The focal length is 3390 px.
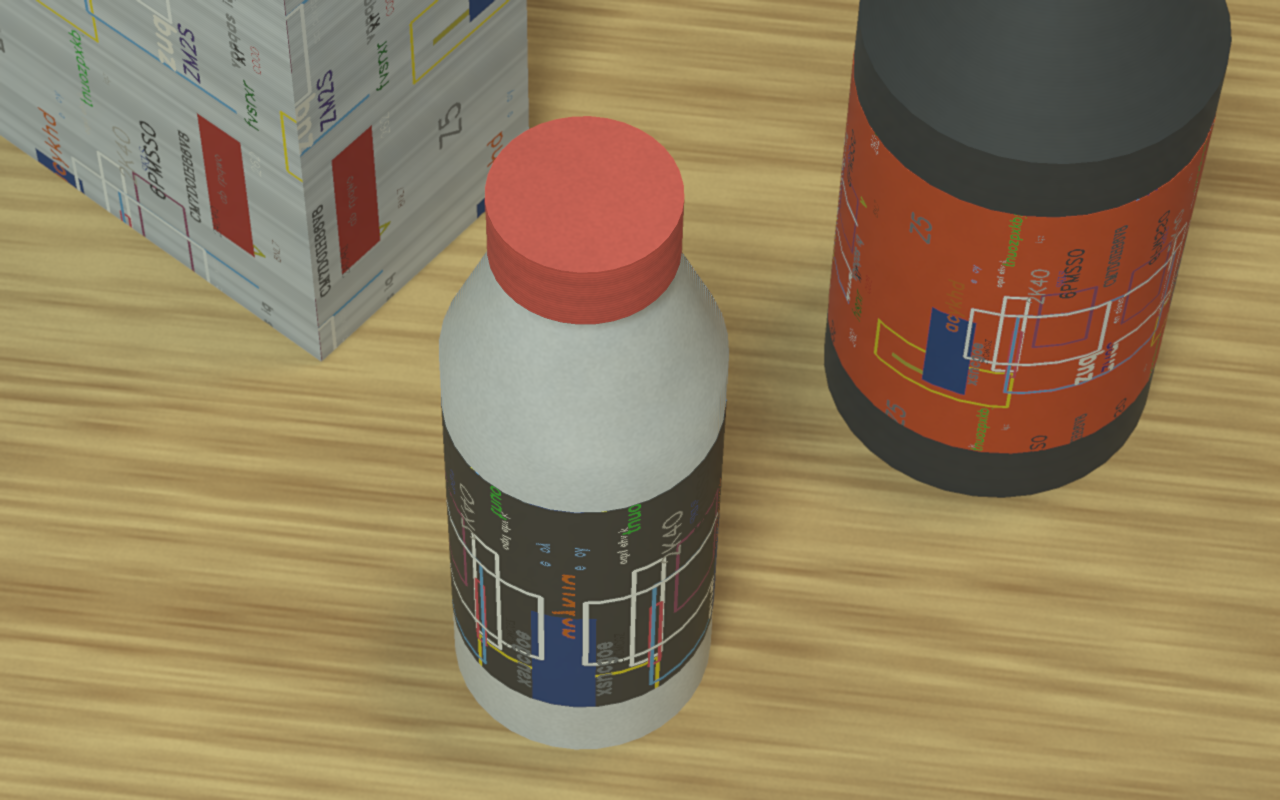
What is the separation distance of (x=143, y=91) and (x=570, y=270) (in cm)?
15.1

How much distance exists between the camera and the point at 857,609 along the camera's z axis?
618 millimetres

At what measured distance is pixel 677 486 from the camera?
541 millimetres

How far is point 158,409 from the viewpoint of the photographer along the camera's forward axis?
641 mm

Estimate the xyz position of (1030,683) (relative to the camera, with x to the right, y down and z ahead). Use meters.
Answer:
(0.070, 0.051, 0.609)

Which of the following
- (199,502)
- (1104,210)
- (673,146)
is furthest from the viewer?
(673,146)

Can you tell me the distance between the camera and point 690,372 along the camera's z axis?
52.7 cm

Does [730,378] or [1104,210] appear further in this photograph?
[730,378]

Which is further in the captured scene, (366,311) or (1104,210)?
(366,311)

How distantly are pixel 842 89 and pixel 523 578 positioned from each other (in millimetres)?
172

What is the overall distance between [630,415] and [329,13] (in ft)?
0.332

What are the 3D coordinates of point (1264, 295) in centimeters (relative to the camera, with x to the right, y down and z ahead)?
(12.2, -2.0, 66.1)

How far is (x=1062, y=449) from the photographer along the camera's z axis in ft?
2.043

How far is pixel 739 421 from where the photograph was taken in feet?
2.105

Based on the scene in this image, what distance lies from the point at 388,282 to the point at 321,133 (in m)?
0.059

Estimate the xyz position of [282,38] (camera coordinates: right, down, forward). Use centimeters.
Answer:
(-6.0, -6.1, 57.2)

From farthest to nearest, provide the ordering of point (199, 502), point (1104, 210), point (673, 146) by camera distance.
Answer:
point (673, 146)
point (199, 502)
point (1104, 210)

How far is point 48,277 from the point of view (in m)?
0.658

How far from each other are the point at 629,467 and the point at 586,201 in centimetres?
4.6

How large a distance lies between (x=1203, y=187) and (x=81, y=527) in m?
0.231

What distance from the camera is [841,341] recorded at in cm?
62.7

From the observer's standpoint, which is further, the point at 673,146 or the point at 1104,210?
the point at 673,146

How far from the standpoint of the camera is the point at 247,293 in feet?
2.129
